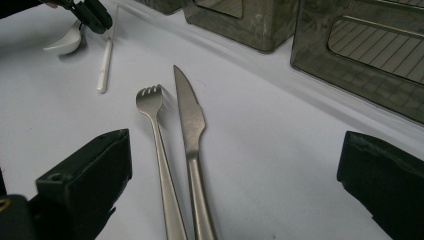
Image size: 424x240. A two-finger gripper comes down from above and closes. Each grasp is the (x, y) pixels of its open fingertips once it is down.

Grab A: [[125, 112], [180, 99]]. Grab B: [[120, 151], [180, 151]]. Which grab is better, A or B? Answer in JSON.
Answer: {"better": "A", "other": "slips"}

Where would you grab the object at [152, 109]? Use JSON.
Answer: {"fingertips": [[120, 118], [185, 103]]}

